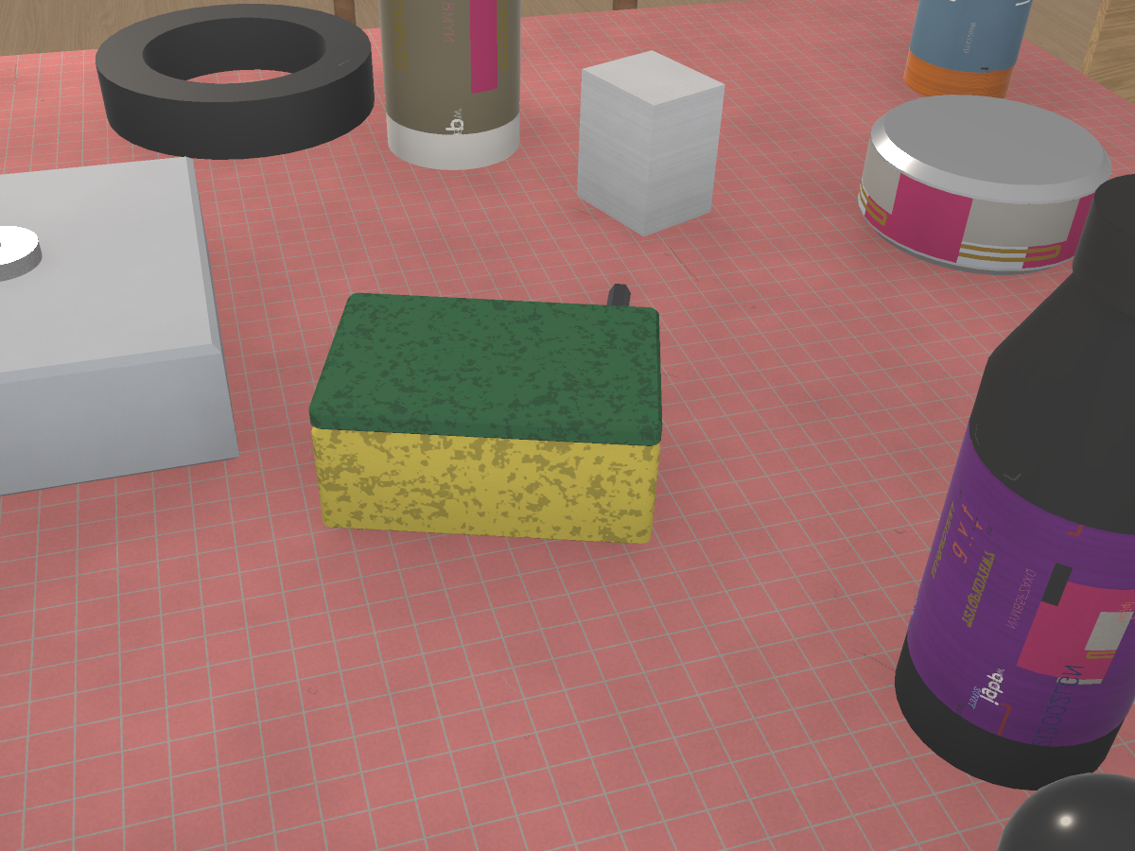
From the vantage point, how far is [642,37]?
0.605 m

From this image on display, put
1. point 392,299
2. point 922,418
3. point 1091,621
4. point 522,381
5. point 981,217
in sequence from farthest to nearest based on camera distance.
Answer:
1. point 981,217
2. point 922,418
3. point 392,299
4. point 522,381
5. point 1091,621

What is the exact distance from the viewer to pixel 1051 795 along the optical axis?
217 mm

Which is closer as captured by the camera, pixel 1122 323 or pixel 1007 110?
pixel 1122 323

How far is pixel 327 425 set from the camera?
29.1 cm

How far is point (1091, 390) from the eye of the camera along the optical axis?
0.673ft

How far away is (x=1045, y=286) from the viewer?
42.4 cm

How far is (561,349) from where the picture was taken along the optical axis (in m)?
0.313

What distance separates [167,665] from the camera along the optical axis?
0.276 meters

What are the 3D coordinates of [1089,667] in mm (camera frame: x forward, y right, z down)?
(232, 100, 46)

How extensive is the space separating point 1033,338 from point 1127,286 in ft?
0.073

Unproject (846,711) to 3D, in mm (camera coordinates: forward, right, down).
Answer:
(272, 63, 64)

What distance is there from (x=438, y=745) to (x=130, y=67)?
349 mm

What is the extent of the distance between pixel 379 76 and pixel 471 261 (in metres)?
0.174

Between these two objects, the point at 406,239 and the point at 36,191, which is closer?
the point at 36,191

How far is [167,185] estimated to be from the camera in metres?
0.380

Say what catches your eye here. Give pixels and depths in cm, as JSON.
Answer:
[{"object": "sponge", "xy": [490, 418], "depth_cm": 28.9}, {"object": "block", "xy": [648, 141], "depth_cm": 42.1}]

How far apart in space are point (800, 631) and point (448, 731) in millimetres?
88
